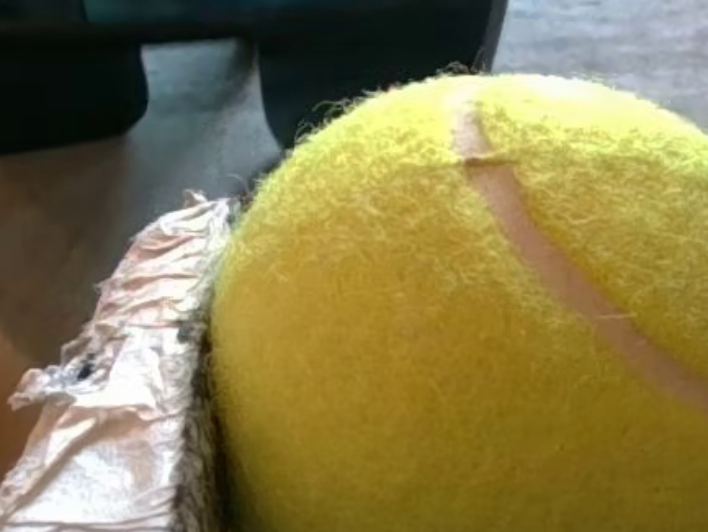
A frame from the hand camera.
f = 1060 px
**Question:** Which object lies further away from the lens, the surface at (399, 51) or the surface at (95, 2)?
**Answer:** The surface at (399, 51)

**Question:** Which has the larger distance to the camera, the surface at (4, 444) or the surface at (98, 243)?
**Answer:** The surface at (98, 243)

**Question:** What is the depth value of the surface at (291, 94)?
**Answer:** About 106.7 cm

